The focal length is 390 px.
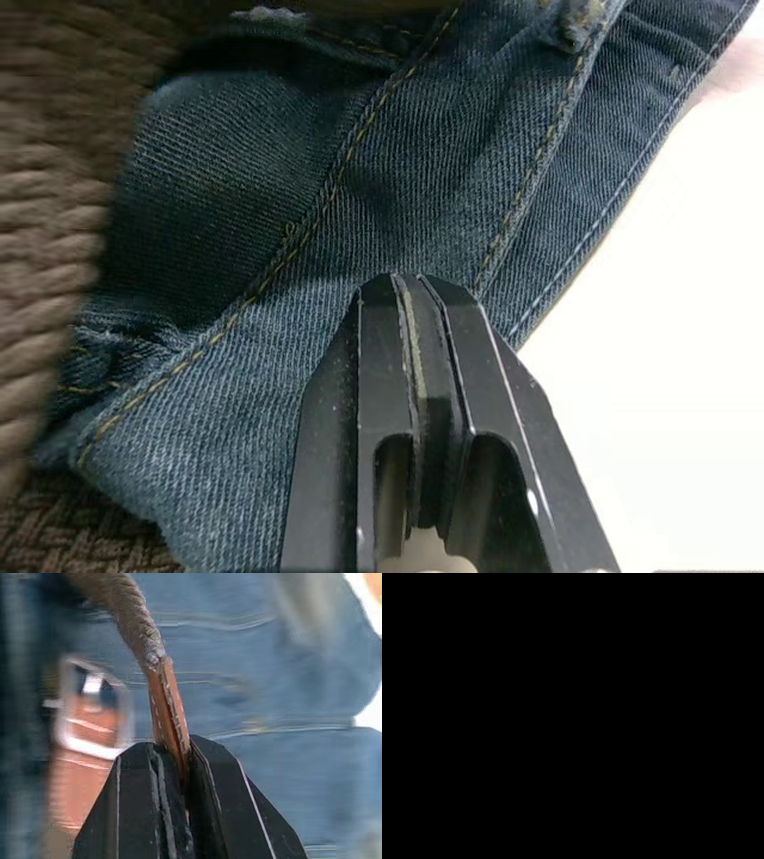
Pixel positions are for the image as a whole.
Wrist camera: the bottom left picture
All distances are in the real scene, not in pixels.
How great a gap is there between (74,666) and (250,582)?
0.637 feet

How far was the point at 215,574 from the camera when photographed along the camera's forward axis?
0.283 metres

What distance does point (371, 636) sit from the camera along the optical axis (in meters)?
0.416

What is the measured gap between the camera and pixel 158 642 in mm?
94

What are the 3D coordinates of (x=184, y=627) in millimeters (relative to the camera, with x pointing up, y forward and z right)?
(55, 245, -4)

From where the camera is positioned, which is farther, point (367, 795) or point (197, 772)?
point (367, 795)

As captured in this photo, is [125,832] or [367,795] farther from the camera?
[367,795]

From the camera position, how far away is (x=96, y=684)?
0.542 feet

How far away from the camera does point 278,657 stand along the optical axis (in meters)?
0.295

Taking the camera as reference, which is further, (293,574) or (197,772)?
(293,574)

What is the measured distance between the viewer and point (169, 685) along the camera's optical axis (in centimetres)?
8.9

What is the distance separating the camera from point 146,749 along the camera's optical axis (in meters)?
0.080

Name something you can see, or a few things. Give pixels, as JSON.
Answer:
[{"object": "belt", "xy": [115, 597]}]

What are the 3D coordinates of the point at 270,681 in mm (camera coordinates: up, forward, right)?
(24, 279, 54)

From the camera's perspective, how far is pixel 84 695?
0.159 metres

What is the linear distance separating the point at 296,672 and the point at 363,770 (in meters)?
0.098

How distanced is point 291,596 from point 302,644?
47 mm
